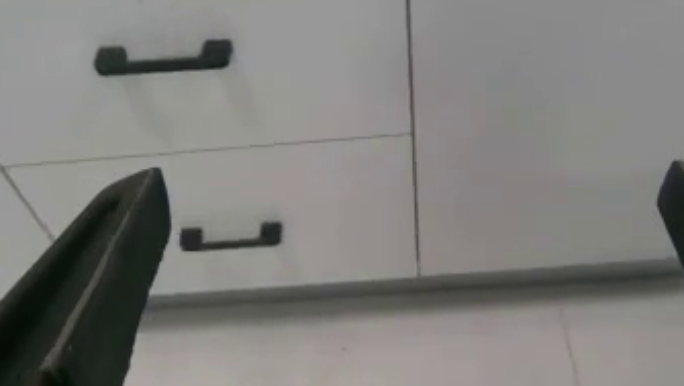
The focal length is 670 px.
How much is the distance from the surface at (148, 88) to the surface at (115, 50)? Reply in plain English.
Approximately 43 mm.
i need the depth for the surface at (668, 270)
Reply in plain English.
Maybe 800 mm.
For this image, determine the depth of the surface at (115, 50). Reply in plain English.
Its depth is about 507 mm.
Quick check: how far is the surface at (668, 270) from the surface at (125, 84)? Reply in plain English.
Around 653 mm.
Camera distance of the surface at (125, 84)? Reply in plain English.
Roughly 537 mm.
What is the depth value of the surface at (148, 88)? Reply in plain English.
That's 541 mm.
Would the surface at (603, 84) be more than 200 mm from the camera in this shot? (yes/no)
Yes.
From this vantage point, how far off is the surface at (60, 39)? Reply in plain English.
506 mm from the camera.
